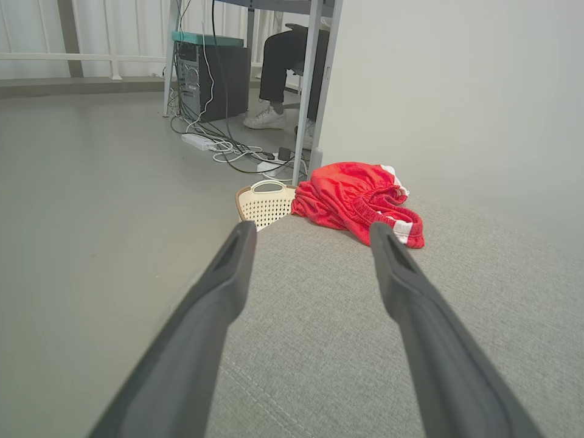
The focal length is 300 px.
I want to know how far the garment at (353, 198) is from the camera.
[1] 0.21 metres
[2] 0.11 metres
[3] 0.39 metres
3

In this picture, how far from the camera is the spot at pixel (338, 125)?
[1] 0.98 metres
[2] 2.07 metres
1

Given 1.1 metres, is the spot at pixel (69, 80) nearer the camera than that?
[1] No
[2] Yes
1

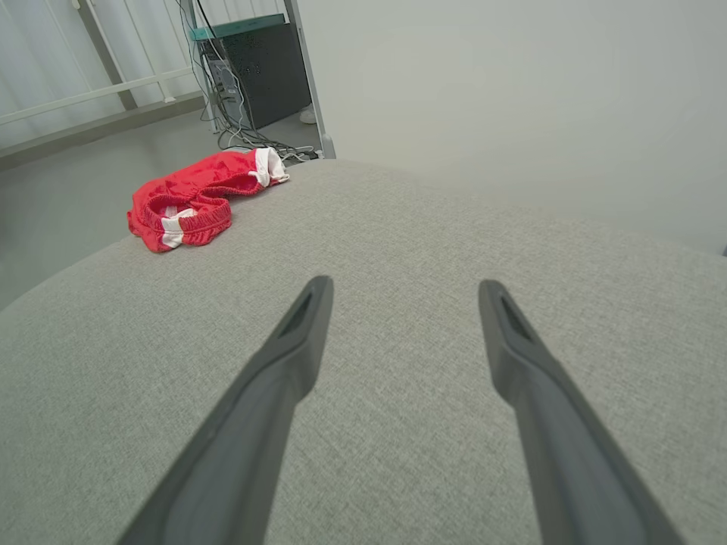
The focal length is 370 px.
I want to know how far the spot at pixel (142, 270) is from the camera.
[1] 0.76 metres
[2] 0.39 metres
2

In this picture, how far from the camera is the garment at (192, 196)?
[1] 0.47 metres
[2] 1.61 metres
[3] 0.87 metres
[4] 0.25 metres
1

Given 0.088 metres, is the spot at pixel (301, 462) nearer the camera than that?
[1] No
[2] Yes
1

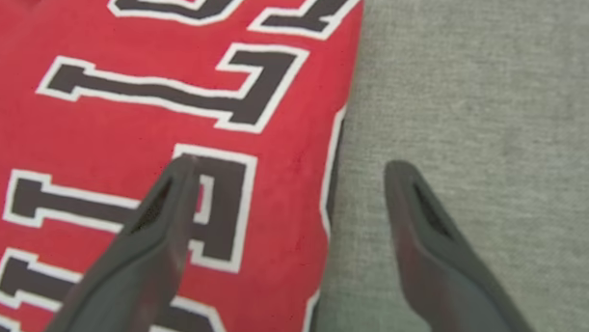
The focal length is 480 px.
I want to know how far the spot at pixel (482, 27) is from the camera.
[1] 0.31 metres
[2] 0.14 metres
2

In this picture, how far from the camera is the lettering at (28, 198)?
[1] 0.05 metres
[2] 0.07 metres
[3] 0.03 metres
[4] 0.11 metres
4

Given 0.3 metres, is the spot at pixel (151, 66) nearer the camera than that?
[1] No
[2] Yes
2

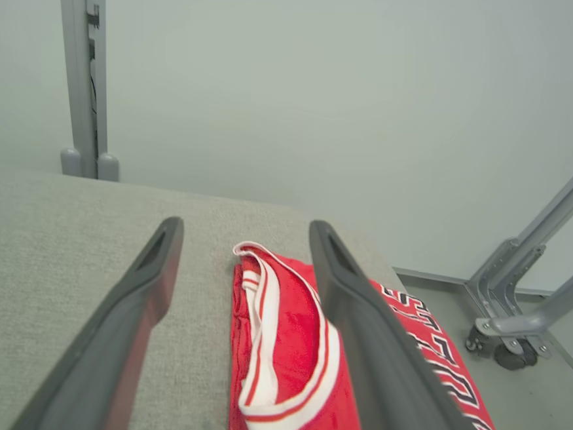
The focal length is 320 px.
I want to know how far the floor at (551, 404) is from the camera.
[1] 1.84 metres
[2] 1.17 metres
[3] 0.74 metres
3

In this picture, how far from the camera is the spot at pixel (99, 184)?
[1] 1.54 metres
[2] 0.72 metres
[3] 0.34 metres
3

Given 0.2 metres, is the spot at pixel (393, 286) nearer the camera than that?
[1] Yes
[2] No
2

